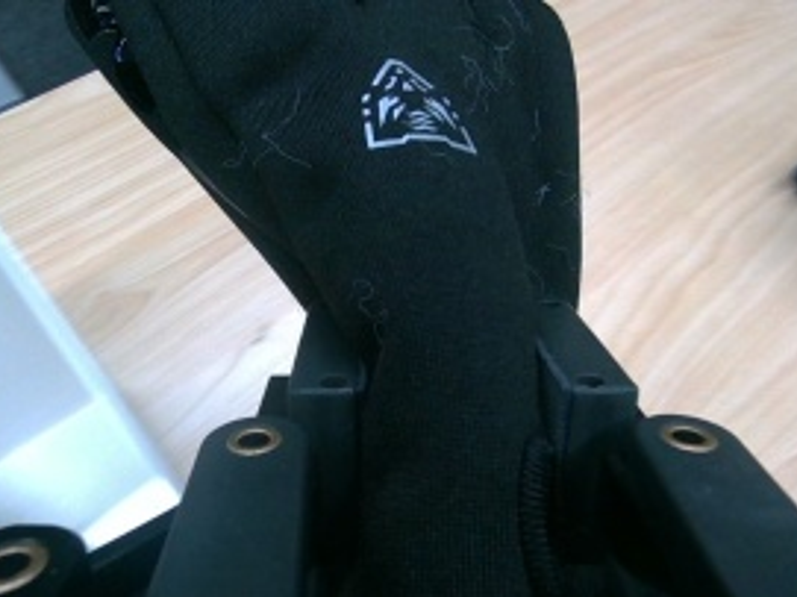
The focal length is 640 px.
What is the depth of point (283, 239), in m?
0.11
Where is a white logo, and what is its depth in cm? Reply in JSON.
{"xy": [413, 110], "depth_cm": 9.4}
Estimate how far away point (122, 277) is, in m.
0.36
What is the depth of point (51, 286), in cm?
35.5
